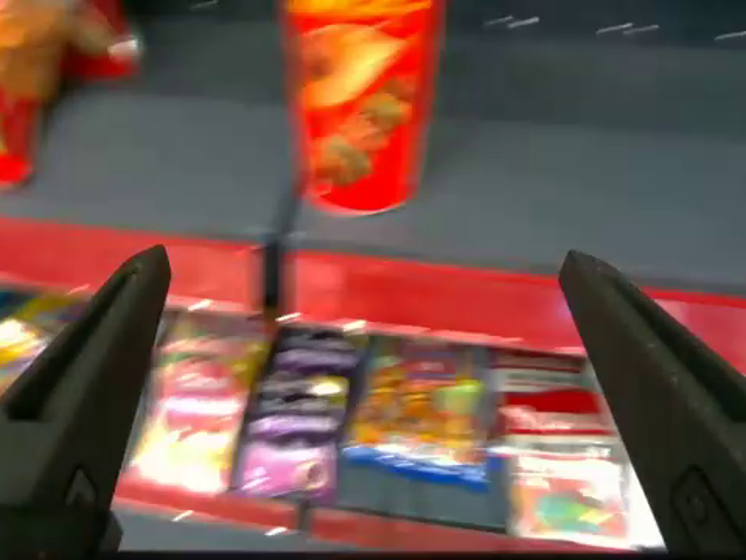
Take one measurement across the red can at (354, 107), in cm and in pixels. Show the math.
True span ≈ 6.9 cm
Endpoints: (292, 107), (431, 107)
Span in pixels = 431 - 292 = 139 px
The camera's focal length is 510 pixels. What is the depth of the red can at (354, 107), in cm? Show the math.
Distance from the camera = focal length × true span / span in pixels = 510 × 6.9 / 139 = 25.3 cm
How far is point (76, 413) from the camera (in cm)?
7.9
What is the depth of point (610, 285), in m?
0.111
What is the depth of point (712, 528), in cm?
7.5
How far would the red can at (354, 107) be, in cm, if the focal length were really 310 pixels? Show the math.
Distance from the camera = focal length × true span / span in pixels = 310 × 6.9 / 139 = 15.4 cm
